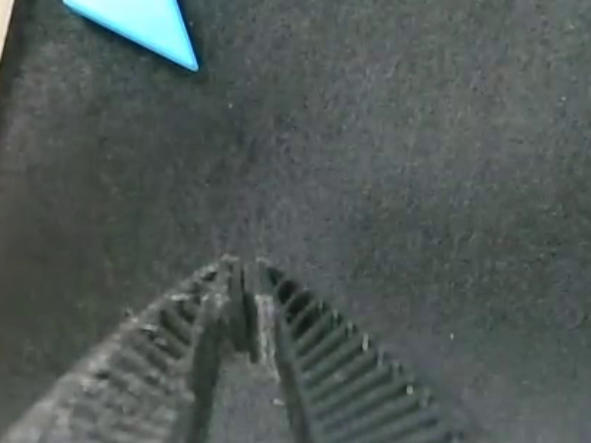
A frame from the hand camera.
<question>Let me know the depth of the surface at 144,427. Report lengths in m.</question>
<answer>Its depth is about 0.088 meters.</answer>
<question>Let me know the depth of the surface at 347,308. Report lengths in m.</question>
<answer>Its depth is about 0.161 meters.</answer>
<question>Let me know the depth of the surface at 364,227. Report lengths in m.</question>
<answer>Its depth is about 0.160 meters.</answer>
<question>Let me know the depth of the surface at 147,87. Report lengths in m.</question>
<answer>Its depth is about 0.158 meters.</answer>
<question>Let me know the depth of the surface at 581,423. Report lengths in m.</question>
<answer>Its depth is about 0.163 meters.</answer>
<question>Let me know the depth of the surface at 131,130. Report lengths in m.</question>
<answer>Its depth is about 0.158 meters.</answer>
